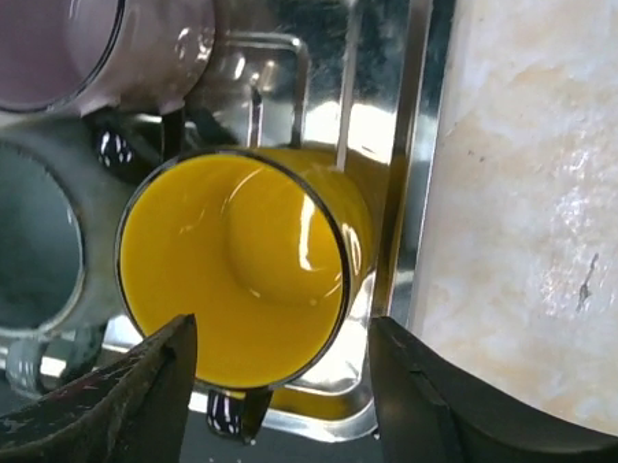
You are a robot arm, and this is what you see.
- How far do I need to slide sideways to line up with the bright yellow cup @ (245,240)? Report lengths in millimeters. Tell me briefly.
- 21 mm left.
- Estimate how far the purple cup @ (71,15) sits to the left or right of the gripper tips. Report lengths in millimeters. Tell me briefly.
- Should be 109 mm left.
- Along the tool's pointing axis, how far past the tip is the purple cup @ (71,15)? Report lengths in millimeters. Tell me briefly.
- About 185 mm, forward only.
- How far should the end effector advance along its axis to be level with the bright yellow cup @ (245,240)? Report lengths in millimeters. Tell me briefly.
- Something like 96 mm.
